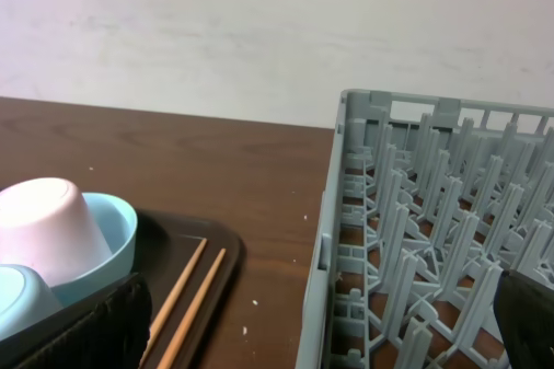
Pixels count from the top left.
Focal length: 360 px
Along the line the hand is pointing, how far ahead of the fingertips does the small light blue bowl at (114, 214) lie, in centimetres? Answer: Approx. 19.4 centimetres
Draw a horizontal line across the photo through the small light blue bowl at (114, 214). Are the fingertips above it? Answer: No
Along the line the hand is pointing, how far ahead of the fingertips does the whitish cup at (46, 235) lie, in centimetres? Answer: Approx. 13.0 centimetres
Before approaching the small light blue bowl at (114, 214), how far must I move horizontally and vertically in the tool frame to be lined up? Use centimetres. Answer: Left by 17.7 centimetres, then down by 9.1 centimetres
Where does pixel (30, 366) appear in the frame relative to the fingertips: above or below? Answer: Below
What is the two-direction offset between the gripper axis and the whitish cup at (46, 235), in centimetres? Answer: Left by 18.6 centimetres, then down by 7.0 centimetres
